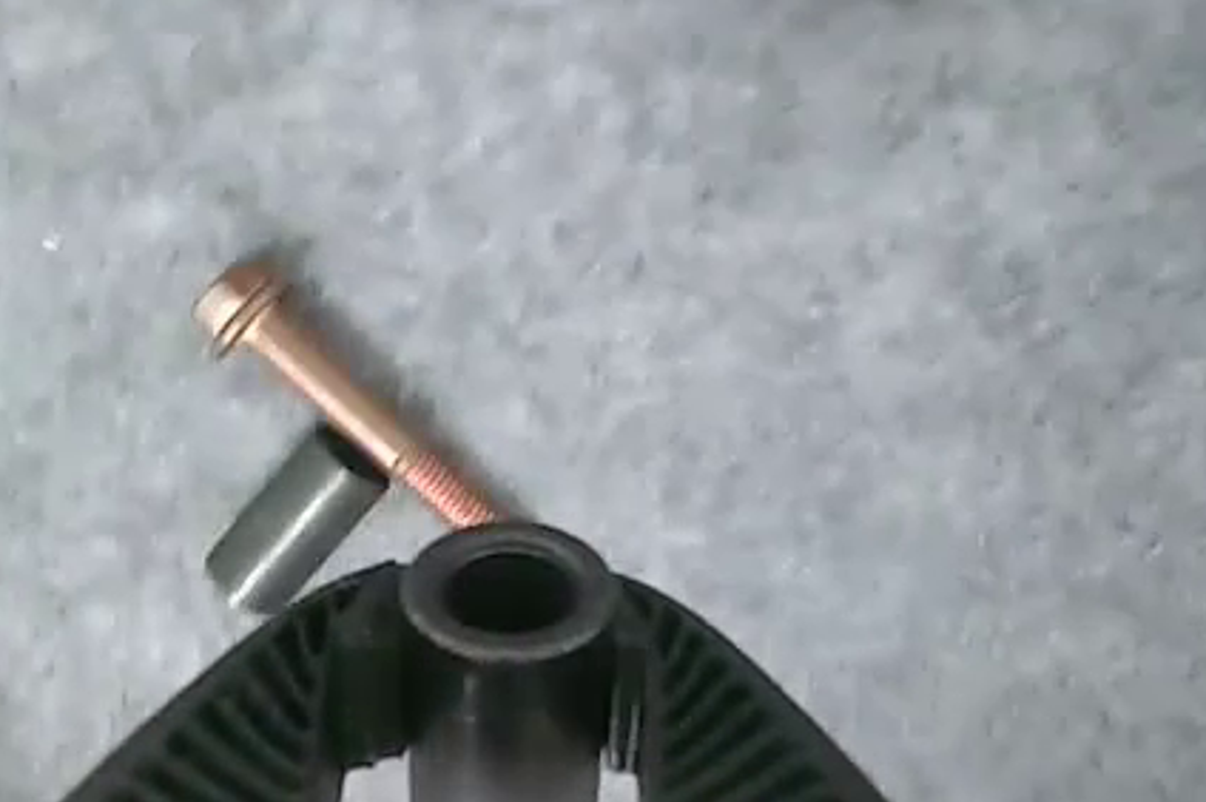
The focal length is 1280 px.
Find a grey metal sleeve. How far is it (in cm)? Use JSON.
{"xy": [322, 490], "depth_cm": 23.3}
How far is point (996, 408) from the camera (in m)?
0.232
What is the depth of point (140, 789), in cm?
9.1
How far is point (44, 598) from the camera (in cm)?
26.1
